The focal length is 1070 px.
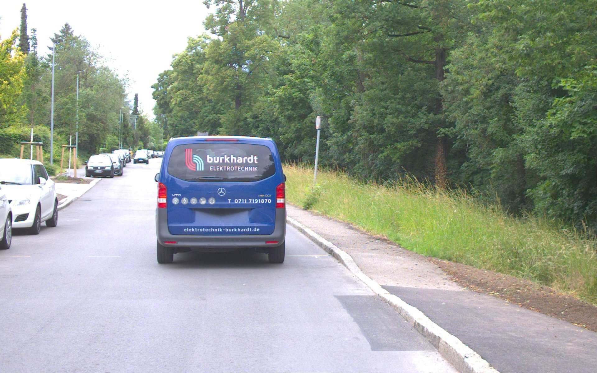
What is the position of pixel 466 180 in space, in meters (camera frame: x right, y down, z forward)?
(7.41, -0.09, 46.45)

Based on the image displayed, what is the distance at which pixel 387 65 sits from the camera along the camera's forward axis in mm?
49122

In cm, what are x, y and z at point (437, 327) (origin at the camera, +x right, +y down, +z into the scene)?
(123, 126, 933)

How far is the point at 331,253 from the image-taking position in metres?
17.4

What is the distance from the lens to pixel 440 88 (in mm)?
46342

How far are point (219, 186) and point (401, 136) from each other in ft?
111

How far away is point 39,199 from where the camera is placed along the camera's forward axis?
68.6 ft

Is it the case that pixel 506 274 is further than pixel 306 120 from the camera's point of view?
No

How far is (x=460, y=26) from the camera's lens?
148 feet

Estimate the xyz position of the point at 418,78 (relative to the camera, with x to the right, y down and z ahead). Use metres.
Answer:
(5.25, -4.49, 46.06)

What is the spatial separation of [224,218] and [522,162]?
23801 mm

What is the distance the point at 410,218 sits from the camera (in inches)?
901

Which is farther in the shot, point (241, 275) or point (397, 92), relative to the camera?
point (397, 92)

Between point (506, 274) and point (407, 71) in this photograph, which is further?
point (407, 71)

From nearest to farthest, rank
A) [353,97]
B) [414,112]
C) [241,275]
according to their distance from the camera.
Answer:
[241,275], [414,112], [353,97]

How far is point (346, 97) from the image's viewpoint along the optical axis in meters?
56.6

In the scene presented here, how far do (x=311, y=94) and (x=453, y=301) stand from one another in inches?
2257

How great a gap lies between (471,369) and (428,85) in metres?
39.0

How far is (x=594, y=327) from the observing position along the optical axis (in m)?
10.1

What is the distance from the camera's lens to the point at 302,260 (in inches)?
639

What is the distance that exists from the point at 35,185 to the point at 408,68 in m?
30.2

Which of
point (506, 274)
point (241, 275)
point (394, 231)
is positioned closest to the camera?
point (241, 275)

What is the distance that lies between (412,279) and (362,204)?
11916mm
